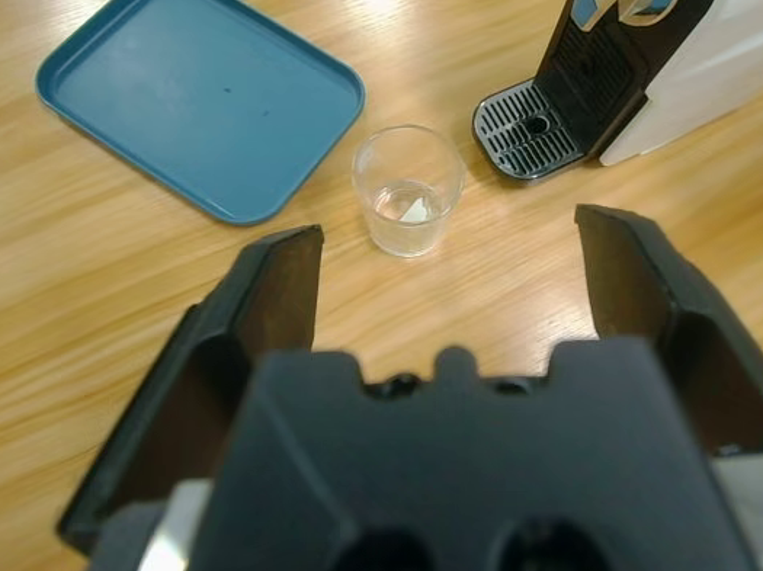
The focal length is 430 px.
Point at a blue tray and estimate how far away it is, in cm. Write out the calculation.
Location: (208, 95)
Opposite edges: (92, 18), (315, 164)
Span in the image = √((315 - 92)² + (164 - 18)²) = 267 px
Actual span ≈ 23.7 cm
Distance = focal length · actual span / span in the image = 430 · 23.7 / 267 = 38.2 cm
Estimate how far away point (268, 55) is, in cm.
38.1
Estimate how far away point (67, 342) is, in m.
0.303
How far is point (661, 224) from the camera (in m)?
0.376
